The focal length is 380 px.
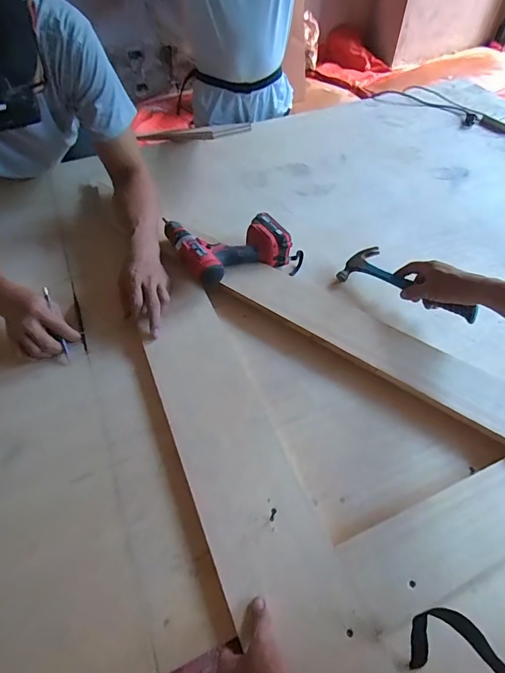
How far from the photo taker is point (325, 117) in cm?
124.2

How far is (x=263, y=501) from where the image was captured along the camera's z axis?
54.2 cm

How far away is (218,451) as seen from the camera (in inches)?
23.07

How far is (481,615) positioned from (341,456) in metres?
0.246

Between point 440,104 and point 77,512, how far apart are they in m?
1.546

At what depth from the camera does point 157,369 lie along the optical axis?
0.668 meters

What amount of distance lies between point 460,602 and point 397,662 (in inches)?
4.30

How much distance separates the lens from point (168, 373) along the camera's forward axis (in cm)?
66.4

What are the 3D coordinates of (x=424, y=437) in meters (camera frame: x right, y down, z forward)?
(0.276, 0.161, 0.609)

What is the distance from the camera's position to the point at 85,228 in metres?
0.917

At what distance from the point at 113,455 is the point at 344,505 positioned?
0.358 meters

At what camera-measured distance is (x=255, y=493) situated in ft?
1.802

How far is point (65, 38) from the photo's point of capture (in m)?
0.699

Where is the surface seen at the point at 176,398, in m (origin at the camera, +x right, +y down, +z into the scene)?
(-0.128, 0.104, 0.638)

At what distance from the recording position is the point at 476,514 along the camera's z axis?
1.769ft

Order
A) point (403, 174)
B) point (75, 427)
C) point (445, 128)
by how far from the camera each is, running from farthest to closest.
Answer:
point (445, 128)
point (403, 174)
point (75, 427)

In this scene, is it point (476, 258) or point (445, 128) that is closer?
point (476, 258)

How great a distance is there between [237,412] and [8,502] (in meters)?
0.360

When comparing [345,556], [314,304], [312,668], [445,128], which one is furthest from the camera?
[445,128]

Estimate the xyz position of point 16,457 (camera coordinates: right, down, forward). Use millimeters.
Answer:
(-365, 187, 587)

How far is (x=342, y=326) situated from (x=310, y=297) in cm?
8.8

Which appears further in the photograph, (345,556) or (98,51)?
(98,51)

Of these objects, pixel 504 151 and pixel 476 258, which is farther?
pixel 504 151
